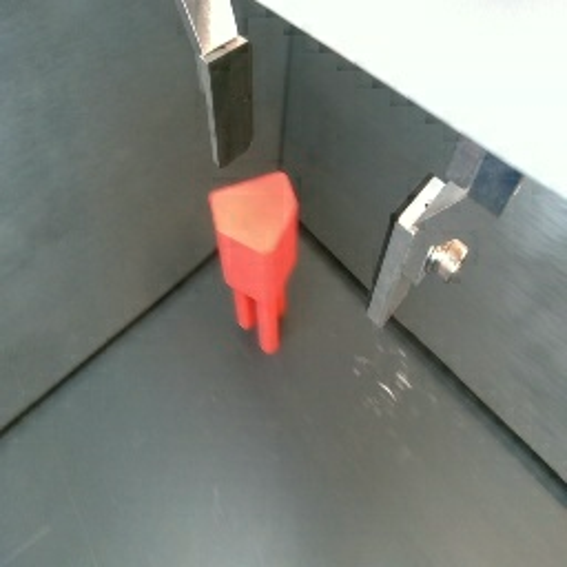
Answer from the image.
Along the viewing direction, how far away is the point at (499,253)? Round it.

roughly 10 inches

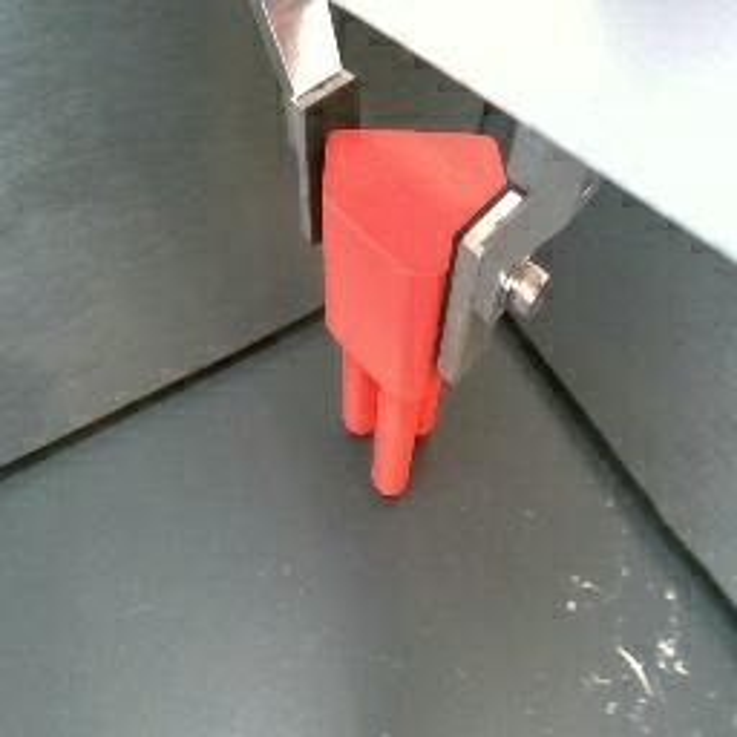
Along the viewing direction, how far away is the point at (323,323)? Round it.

roughly 10 inches

